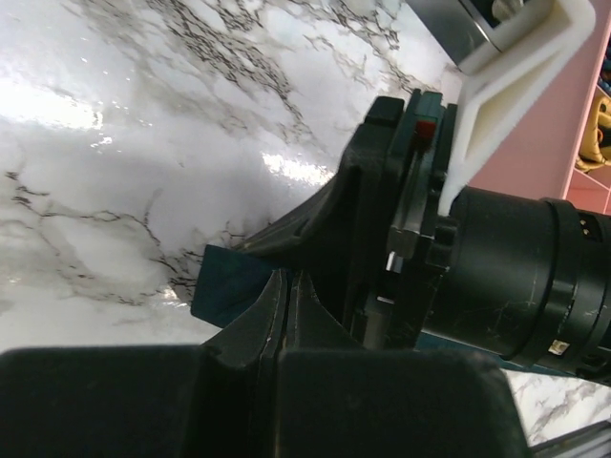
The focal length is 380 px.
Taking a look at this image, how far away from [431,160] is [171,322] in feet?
0.500

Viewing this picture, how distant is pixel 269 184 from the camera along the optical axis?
0.211 metres

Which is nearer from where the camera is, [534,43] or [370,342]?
[534,43]

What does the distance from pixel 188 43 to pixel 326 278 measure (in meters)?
0.128

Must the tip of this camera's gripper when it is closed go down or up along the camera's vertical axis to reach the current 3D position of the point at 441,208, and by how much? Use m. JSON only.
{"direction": "up", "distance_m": 0.025}

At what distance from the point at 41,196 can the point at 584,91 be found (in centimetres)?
29.5

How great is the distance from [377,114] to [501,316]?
7.4 centimetres

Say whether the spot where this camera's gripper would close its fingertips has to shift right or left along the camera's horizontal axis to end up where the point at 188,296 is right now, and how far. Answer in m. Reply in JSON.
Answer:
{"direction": "left", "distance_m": 0.057}

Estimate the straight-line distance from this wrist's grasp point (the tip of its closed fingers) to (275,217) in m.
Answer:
0.074

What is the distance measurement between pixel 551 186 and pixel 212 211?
0.679 feet

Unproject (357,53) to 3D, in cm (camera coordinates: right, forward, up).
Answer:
(3.0, 22.7, 11.0)

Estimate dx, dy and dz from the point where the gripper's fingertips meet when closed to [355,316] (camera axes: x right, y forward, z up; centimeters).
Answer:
(2.3, -2.2, -0.9)

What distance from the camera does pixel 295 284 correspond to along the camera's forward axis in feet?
0.416

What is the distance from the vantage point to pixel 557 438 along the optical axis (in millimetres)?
527

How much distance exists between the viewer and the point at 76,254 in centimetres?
16.5

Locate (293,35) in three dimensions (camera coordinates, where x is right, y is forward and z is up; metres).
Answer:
(-0.008, 0.202, 0.108)

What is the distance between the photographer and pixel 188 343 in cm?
20.1

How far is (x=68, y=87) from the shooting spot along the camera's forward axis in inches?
6.01

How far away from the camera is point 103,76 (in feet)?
0.521

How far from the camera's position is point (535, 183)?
24.2cm

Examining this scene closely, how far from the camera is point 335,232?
4.94 inches

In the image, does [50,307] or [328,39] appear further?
[328,39]

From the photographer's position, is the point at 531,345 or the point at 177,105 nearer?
the point at 531,345

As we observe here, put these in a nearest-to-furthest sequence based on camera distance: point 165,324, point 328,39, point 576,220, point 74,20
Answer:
point 576,220, point 74,20, point 165,324, point 328,39

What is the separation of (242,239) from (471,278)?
12.8cm

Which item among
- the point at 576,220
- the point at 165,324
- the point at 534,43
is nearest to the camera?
the point at 534,43

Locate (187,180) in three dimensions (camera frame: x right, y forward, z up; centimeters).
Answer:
(-6.0, 18.6, 2.6)
